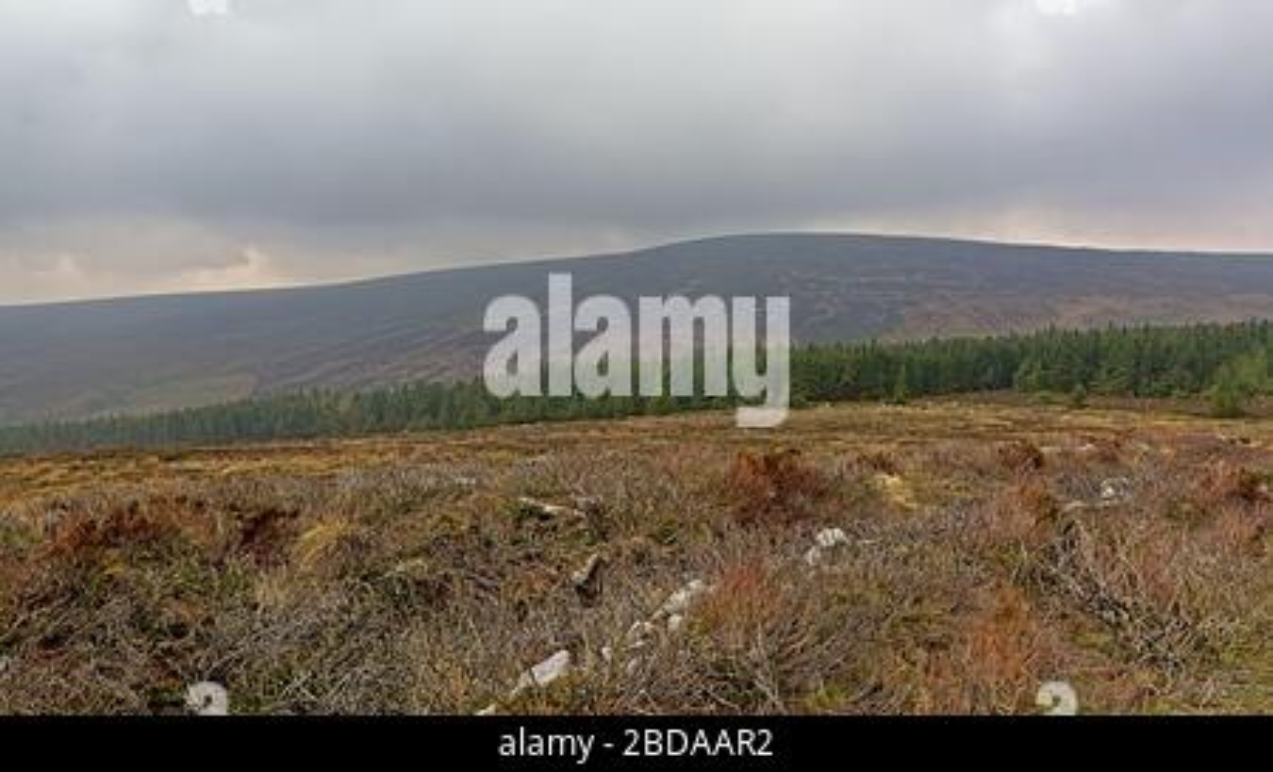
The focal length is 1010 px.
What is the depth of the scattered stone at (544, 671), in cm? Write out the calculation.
Edges: (517, 687), (571, 655)
Physical span ≈ 34.0 cm
Span in pixels = √((571 − 517)² + (687 − 655)²) = 63 px
Distance = focal length × physical span / span in pixels = 1010 × 34.0 / 63 = 545.1 cm
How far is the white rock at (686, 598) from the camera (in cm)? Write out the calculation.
Edges: (666, 613), (702, 579)
Physical span ≈ 31.3 cm
Span in pixels = √((702 − 666)² + (613 − 579)²) = 50 px
Distance = focal length × physical span / span in pixels = 1010 × 31.3 / 50 = 632.3 cm
